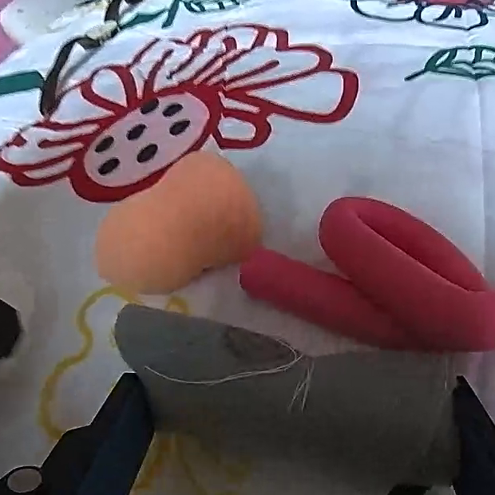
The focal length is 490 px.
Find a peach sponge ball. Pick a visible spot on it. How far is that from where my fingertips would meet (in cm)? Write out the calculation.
Where the fingertips would meet: pixel (295, 387), depth ≈ 12.9 cm
Peach sponge ball: pixel (178, 230), depth ≈ 14.2 cm
Ahead = object depth − fingertip depth = 14.2 − 12.9 = 1.3 cm
Right of the fingertips ≈ -3.4 cm
Down from the fingertips ≈ -4.3 cm
Straight-line distance = √(ahead² + right² + down²) = √(1.3² + (-3.4)² + (-4.3)²) = 5.6 cm
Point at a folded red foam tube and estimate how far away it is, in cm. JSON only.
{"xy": [401, 278], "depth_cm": 13.1}
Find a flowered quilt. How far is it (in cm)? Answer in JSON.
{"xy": [450, 95], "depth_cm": 21.4}
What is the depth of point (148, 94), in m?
0.25
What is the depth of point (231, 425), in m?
0.10
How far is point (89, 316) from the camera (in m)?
0.16
